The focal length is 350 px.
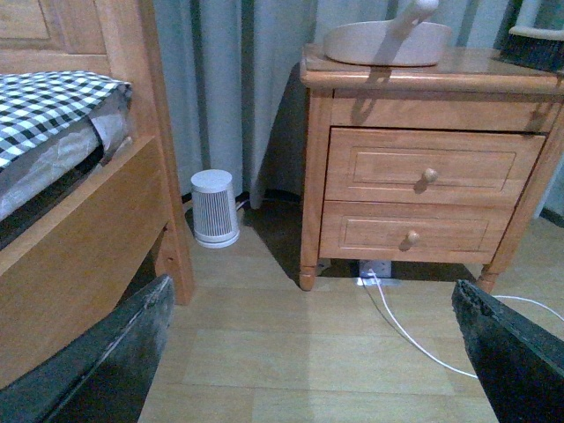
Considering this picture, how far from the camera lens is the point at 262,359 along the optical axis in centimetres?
70.0

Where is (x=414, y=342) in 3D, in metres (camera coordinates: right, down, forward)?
(0.277, 0.262, 0.729)

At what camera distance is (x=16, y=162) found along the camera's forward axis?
33.2 cm

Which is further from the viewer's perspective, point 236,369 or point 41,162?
point 236,369

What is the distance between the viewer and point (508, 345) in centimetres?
7.9

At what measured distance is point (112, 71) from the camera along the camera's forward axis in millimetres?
520

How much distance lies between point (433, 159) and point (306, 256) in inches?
12.94

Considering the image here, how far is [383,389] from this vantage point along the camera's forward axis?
2.118ft

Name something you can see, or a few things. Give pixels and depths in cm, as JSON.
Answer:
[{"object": "beige dustpan", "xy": [383, 43], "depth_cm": 57.8}, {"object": "small white ribbed heater", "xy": [215, 206], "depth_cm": 91.8}, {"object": "power strip", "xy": [374, 269], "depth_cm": 89.5}]

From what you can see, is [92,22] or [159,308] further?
[92,22]

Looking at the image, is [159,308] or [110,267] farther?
[110,267]

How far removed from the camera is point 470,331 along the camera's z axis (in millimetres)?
93

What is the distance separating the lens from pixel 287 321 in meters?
0.782

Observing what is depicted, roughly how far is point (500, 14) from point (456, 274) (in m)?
0.639

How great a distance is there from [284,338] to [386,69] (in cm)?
55.5

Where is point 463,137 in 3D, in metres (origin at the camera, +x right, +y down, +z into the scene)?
(0.329, -0.143, 0.631)

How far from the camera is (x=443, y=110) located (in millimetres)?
605

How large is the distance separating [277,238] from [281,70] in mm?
472
